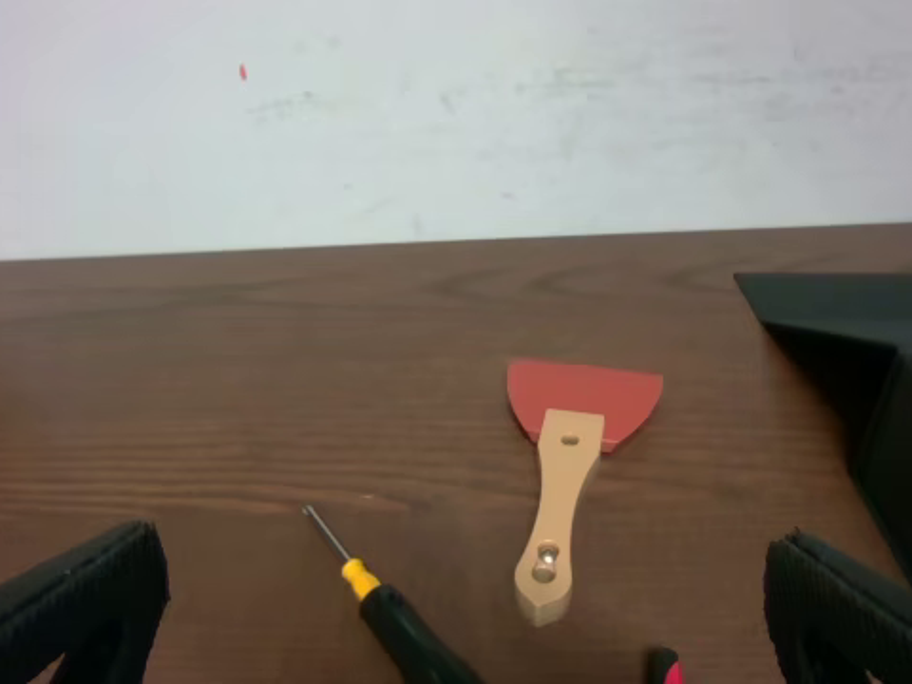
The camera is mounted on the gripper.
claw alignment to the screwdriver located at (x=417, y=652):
Left: 0.8 inches / down: 5.6 inches.
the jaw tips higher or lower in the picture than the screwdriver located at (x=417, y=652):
Higher.
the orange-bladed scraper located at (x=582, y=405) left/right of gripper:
Right.
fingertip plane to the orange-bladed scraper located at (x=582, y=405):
9.4 inches.
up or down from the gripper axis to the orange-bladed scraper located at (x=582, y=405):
Down.
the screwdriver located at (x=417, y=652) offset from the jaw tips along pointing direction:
3.6 inches.
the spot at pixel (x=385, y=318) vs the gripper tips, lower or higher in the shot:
Higher.
